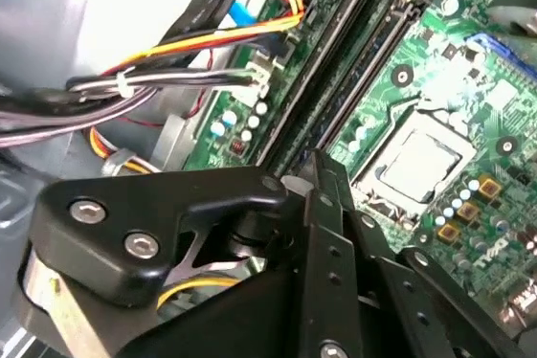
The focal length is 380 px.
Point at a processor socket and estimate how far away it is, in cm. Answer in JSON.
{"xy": [422, 156], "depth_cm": 21.6}
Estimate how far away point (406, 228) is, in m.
0.242
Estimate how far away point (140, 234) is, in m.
0.076
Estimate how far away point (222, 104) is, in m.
0.212
